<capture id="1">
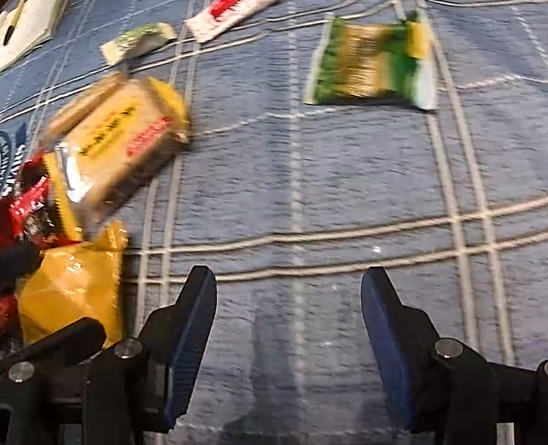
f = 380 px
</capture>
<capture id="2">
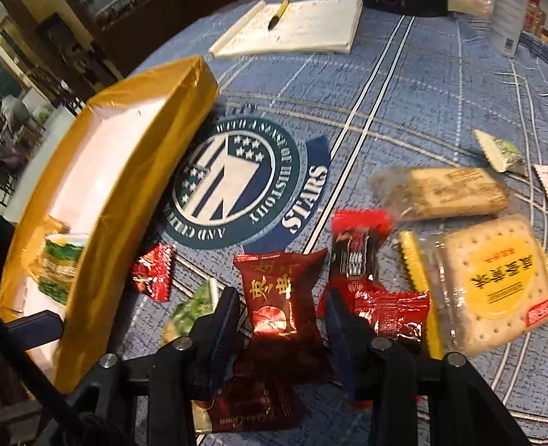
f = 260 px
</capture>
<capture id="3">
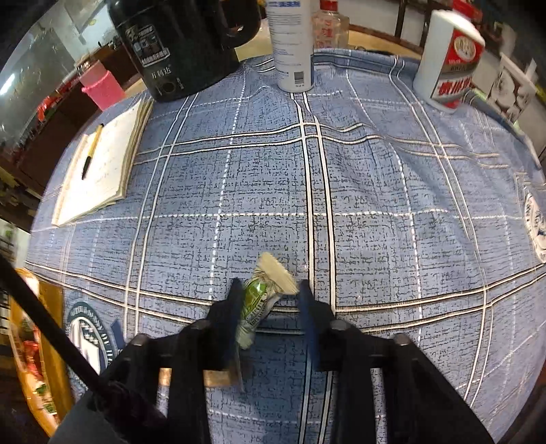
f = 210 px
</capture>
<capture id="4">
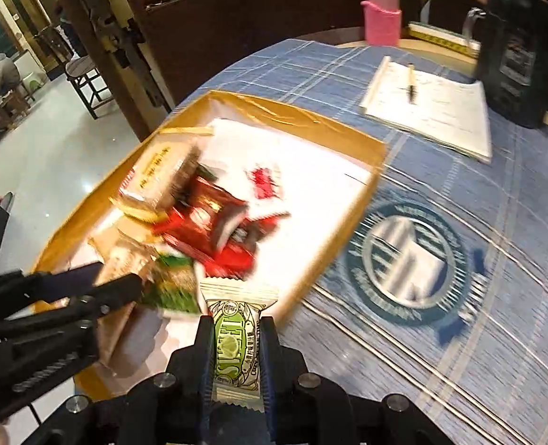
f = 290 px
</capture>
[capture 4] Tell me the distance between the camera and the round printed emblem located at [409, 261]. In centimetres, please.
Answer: 22.2cm from the camera.
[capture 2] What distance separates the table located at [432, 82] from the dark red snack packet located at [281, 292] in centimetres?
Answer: Just about 22.4cm.
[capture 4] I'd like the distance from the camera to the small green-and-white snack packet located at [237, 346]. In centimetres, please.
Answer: The camera is 10.9cm from the small green-and-white snack packet located at [237, 346].
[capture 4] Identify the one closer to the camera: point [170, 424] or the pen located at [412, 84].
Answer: The closer one is point [170, 424].
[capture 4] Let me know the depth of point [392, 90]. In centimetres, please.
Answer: It's roughly 35.6cm from the lens.
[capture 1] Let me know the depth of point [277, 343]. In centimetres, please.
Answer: Around 15.5cm.
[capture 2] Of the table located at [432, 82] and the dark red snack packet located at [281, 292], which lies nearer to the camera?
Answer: Closer: the dark red snack packet
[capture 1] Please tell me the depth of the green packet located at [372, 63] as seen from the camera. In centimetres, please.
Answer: Close to 17.1cm.
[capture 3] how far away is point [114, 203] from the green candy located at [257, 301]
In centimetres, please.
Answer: They're about 19.0cm apart.
